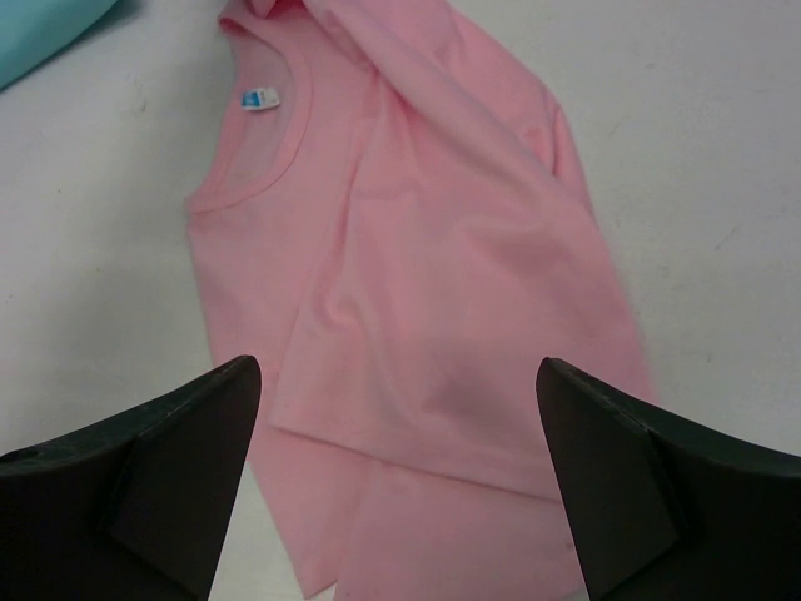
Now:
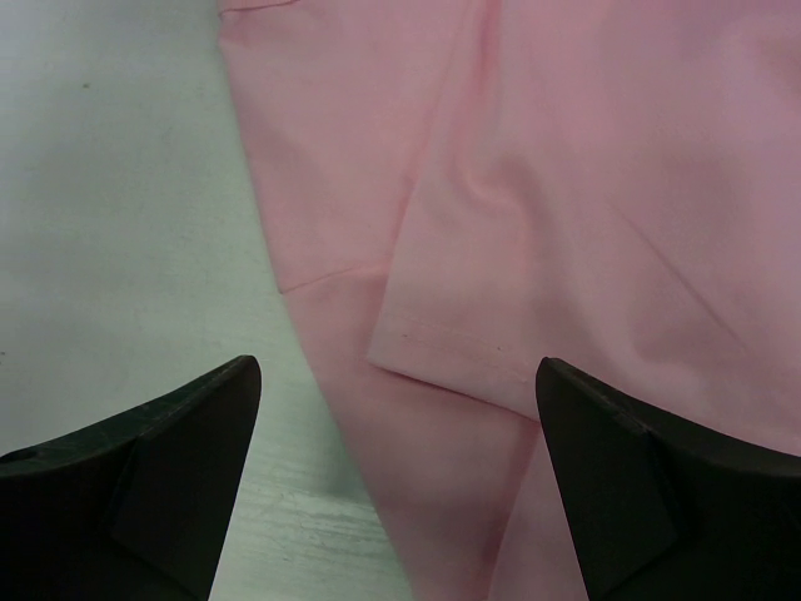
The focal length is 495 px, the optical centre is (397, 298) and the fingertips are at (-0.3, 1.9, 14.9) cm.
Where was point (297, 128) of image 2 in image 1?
[233, 284]
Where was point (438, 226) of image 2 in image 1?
[310, 338]
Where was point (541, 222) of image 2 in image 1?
[365, 332]
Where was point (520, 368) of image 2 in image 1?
[355, 423]
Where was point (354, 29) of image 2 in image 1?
[269, 222]
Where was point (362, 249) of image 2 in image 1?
[266, 356]
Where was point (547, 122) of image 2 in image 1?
[370, 274]
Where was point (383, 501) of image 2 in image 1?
[277, 512]
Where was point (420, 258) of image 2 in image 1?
[299, 358]
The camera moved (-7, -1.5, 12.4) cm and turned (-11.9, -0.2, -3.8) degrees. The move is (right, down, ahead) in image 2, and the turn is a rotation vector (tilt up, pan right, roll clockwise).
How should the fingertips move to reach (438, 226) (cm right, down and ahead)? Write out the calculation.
In image 1: (310, 338)
Lens distortion: small
With the camera's turn undone = (310, 338) rotated by (11.9, 0.2, 3.8) degrees = (312, 229)
Parallax in x = 312 - 438 = -126 px
Pixels from centre = 312 - 397 = -85 px
Depth = (focal length · move right - pixels from centre · move ahead) / parallax = (495 · (-7) - (-85) · 12.4) / (-126) = (-3465 - (-1054)) / (-126) = -2411 / (-126) = 19.1 cm
Right of the camera = (x - centre x) · depth / focal length = (438 - 397) · 19.1 / 495 = 1.6 cm
Down from the camera = (y - centre y) · depth / focal length = (226 - 298) · 19.1 / 495 = -2.8 cm
Offset = (right, down, depth) - fingertips = (1.6, -2.8, 19.1) - (-0.3, 1.9, 14.9) = (1.9, -4.7, 4.2) cm
Between the fingers? no
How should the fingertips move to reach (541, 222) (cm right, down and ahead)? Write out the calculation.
In image 1: (365, 332)
Lens distortion: small
With the camera's turn undone = (365, 332) rotated by (11.9, 0.2, 3.8) degrees = (368, 227)
Parallax in x = 368 - 541 = -173 px
Pixels from centre = 368 - 397 = -29 px
Depth = (focal length · move right - pixels from centre · move ahead) / parallax = (495 · (-7) - (-29) · 12.4) / (-173) = (-3465 - (-359.6)) / (-173) = -3105.4 / (-173) = 18.0 cm
Right of the camera = (x - centre x) · depth / focal length = (541 - 397) · 18.0 / 495 = 5.2 cm
Down from the camera = (y - centre y) · depth / focal length = (222 - 298) · 18.0 / 495 = -2.8 cm
Offset = (right, down, depth) - fingertips = (5.2, -2.8, 18.0) - (-0.3, 1.9, 14.9) = (5.5, -4.7, 3.1) cm
Between the fingers? no
